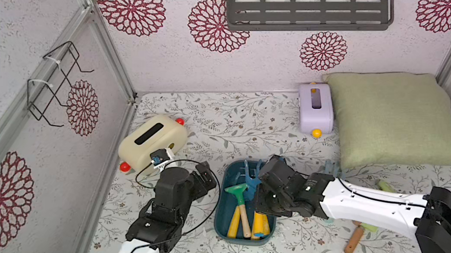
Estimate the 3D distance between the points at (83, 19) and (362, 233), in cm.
99.6
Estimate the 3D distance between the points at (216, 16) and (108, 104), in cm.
49.1
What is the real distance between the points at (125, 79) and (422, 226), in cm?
110.6
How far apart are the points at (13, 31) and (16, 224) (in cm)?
43.0
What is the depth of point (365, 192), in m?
0.558
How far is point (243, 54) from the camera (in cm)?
115.4
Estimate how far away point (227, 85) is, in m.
1.263
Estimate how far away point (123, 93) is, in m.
1.235
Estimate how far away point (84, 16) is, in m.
0.932
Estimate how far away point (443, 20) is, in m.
1.064
